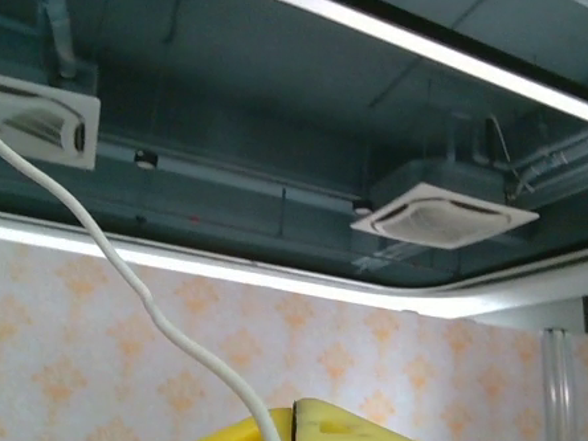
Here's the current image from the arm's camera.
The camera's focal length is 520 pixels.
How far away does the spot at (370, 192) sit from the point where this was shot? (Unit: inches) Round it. About 149 inches.
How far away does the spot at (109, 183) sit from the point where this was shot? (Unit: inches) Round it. About 140 inches.
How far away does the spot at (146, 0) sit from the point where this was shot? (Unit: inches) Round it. About 103 inches.
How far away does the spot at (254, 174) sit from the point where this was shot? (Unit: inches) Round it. About 139 inches.
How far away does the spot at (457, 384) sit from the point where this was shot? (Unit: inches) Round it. About 32 inches.
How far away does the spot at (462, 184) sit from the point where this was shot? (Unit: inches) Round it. About 125 inches.
